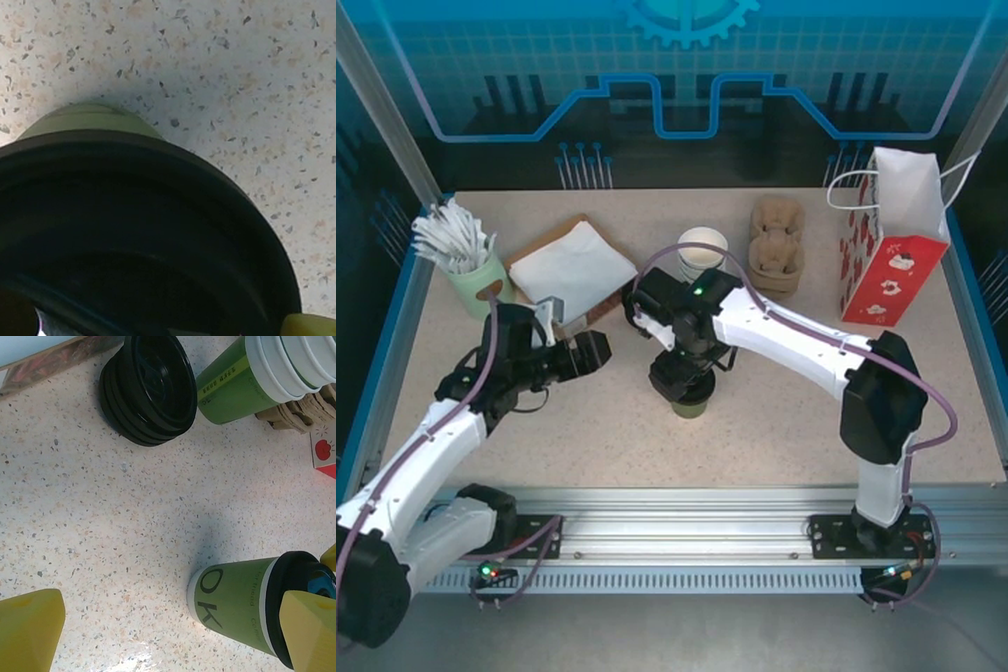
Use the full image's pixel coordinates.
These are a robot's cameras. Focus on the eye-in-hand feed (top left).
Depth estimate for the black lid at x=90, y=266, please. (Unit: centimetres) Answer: Roughly 8.2 centimetres.
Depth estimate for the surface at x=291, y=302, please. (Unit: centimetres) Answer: Roughly 10.1 centimetres.
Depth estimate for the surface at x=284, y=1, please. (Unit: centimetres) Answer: Roughly 19.1 centimetres.
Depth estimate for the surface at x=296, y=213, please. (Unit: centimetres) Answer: Roughly 22.2 centimetres.
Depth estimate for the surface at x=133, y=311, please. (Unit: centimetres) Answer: Roughly 8.6 centimetres.
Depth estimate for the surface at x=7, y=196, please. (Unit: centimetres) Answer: Roughly 8.4 centimetres.
